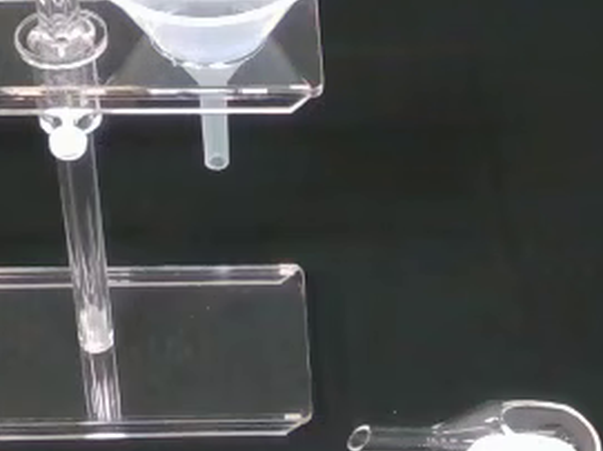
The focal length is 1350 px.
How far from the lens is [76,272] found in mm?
595

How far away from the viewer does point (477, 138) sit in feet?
2.490

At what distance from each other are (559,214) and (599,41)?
0.161 meters

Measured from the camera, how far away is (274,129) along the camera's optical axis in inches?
29.92

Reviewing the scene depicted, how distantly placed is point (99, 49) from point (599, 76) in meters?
0.390

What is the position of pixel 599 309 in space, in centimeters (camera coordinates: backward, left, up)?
(-67.2, -14.4, -4.1)

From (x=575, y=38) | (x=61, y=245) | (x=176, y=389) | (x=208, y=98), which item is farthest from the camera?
(x=575, y=38)

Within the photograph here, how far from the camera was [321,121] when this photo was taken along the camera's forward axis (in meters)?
0.766

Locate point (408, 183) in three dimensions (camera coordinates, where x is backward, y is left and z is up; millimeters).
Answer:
(-732, -57, 23)

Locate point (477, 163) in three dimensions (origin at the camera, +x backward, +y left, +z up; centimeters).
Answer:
(-74.6, -9.6, 3.4)

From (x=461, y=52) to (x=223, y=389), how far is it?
29.3 cm

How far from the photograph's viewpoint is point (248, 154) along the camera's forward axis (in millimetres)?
744

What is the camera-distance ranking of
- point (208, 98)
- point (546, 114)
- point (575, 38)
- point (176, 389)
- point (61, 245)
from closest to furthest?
1. point (208, 98)
2. point (176, 389)
3. point (61, 245)
4. point (546, 114)
5. point (575, 38)

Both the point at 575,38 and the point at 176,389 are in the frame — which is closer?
the point at 176,389

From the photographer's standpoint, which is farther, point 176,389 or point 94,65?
point 176,389

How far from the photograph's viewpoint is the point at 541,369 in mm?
643

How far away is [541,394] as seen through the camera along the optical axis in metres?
0.632

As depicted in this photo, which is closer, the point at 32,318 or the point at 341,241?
the point at 32,318

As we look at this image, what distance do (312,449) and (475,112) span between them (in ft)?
0.833

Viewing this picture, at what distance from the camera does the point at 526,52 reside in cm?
81.9

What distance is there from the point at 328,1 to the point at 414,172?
166 millimetres

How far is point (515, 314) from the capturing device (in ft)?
2.190

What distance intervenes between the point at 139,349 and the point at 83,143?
0.155m
